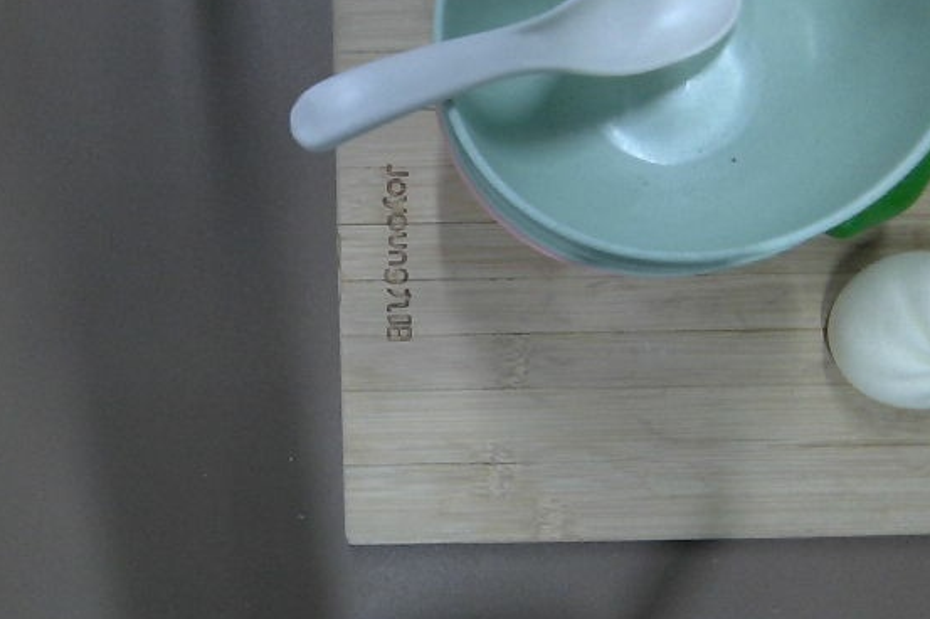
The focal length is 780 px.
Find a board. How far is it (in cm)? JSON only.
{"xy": [564, 417], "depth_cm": 31.8}
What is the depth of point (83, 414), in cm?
32.9
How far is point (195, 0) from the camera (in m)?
0.319
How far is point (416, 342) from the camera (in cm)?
31.6
